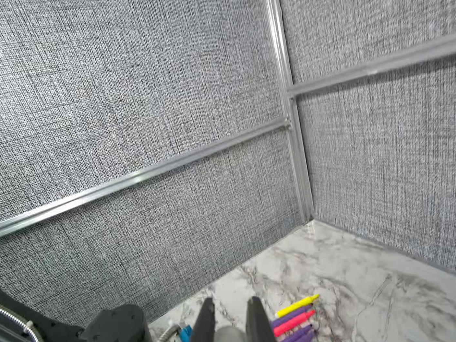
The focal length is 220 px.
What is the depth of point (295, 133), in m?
0.83
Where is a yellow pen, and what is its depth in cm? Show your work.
Pixel: (306, 301)
Opposite edges: (276, 316), (319, 295)
Size in the image = √((319 − 276)² + (316 − 295)²) = 48 px
Actual size ≈ 12.1 cm
Depth = focal length × actual size / size in the image = 220 × 12.1 / 48 = 55.5 cm
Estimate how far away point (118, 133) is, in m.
0.59
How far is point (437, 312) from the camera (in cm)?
44.1
